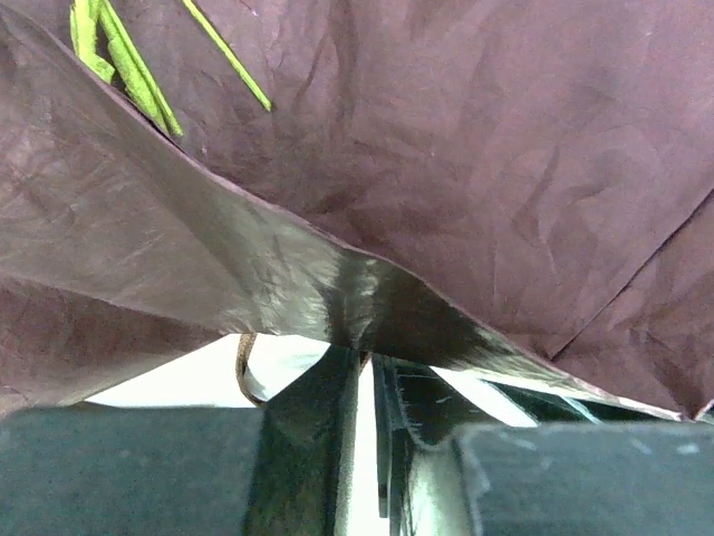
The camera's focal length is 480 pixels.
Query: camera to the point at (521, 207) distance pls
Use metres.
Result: roughly 0.112 m
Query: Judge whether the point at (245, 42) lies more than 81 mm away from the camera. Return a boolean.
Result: true
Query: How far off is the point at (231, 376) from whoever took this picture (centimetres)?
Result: roughly 14.5 cm
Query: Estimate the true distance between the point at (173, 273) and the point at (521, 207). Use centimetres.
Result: roughly 8.4 cm
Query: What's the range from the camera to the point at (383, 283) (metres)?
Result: roughly 0.103 m
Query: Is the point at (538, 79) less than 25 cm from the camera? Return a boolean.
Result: true
